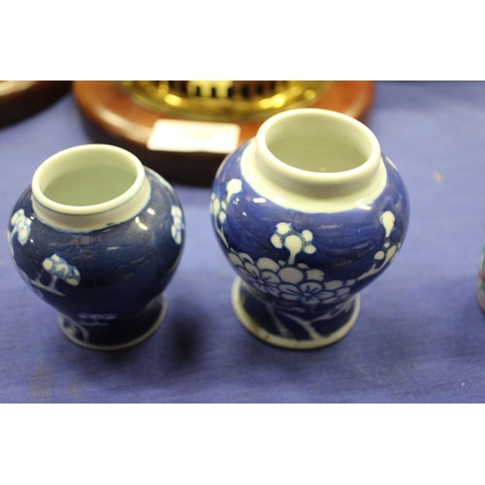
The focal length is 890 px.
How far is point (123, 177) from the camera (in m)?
0.43
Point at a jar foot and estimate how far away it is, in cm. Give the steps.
Location: (293, 320)
Endpoints: (235, 311), (350, 328)
Size in the image = √((350 - 235)² + (328 - 311)²) = 116 px
True size ≈ 5.9 cm
Distance = focal length × true size / size in the image = 890 × 5.9 / 116 = 45.3 cm
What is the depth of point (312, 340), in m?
0.45
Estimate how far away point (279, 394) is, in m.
0.44
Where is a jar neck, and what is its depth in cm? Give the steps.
Location: (317, 152)
Endpoints: (255, 143), (380, 161)
Size in the image = √((380 - 255)² + (161 - 143)²) = 126 px
True size ≈ 6.0 cm
Distance = focal length × true size / size in the image = 890 × 6.0 / 126 = 42.4 cm
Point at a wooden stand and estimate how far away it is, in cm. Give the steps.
Location: (172, 165)
Endpoints: (87, 130), (364, 115)
Size in the image = √((364 - 87)² + (130 - 115)²) = 277 px
True size ≈ 17.3 cm
Distance = focal length × true size / size in the image = 890 × 17.3 / 277 = 55.6 cm
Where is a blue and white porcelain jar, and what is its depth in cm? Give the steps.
Location: (307, 225)
Endpoints: (288, 347), (325, 111)
Size in the image = √((325 - 288)² + (347 - 111)²) = 239 px
True size ≈ 10.7 cm
Distance = focal length × true size / size in the image = 890 × 10.7 / 239 = 39.8 cm
